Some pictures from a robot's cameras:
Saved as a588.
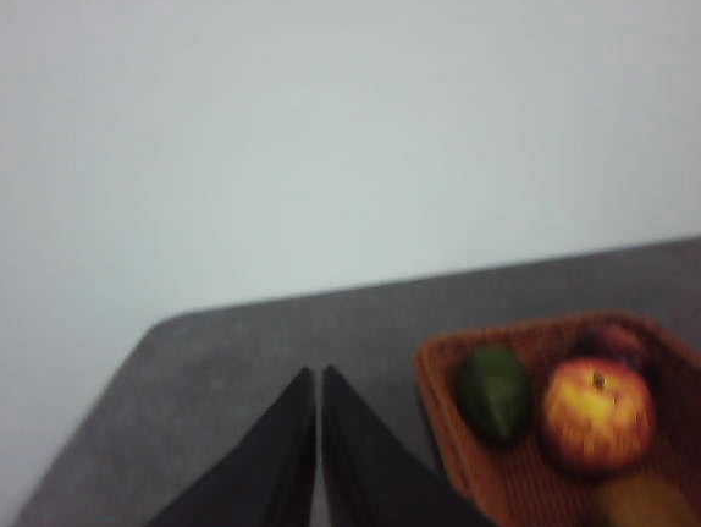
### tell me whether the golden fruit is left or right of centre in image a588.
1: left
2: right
2

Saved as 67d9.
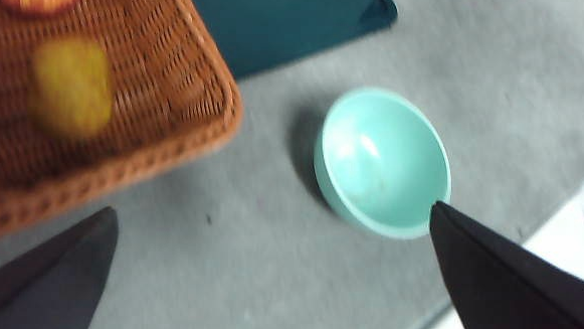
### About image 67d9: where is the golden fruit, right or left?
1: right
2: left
2

